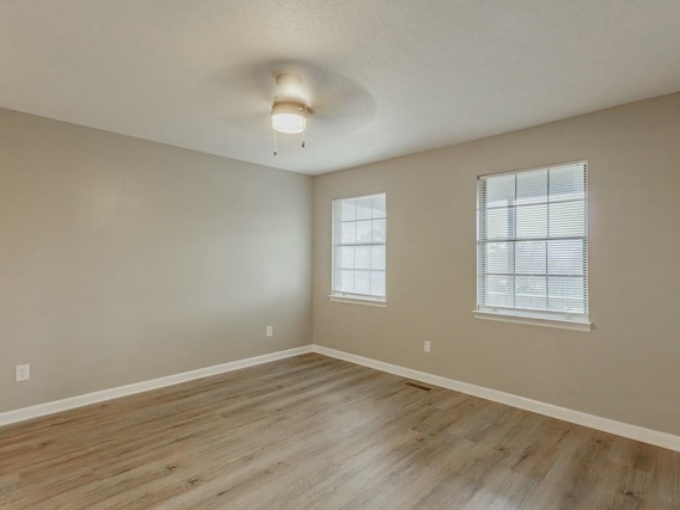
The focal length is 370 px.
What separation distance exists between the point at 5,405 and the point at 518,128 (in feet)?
16.1

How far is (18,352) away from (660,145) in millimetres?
5230

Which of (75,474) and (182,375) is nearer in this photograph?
(75,474)

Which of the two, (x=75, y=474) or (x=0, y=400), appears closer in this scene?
(x=75, y=474)

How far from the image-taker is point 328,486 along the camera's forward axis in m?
2.19

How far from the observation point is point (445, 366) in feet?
12.9

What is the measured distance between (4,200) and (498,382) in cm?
455

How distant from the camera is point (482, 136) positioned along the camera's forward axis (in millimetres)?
3615

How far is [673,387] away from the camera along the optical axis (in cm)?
267

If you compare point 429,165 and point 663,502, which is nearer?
point 663,502

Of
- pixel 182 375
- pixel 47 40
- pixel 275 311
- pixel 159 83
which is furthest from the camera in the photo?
pixel 275 311

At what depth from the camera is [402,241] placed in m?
4.33

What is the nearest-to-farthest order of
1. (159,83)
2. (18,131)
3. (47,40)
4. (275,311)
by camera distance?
(47,40) < (159,83) < (18,131) < (275,311)

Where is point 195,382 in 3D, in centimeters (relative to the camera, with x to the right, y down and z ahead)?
(-155, 137, 397)

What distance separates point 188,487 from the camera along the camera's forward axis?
2.16 m

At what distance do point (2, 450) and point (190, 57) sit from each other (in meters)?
2.92

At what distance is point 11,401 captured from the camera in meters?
2.98

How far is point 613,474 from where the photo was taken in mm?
2342

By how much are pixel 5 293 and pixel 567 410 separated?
4692 mm

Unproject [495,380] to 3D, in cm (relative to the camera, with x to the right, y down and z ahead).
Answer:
(148, 119, 355)

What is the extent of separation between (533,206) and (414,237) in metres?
1.26

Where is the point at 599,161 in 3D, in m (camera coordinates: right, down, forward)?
(2.07, -0.75, 2.99)

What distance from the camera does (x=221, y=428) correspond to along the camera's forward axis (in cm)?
292
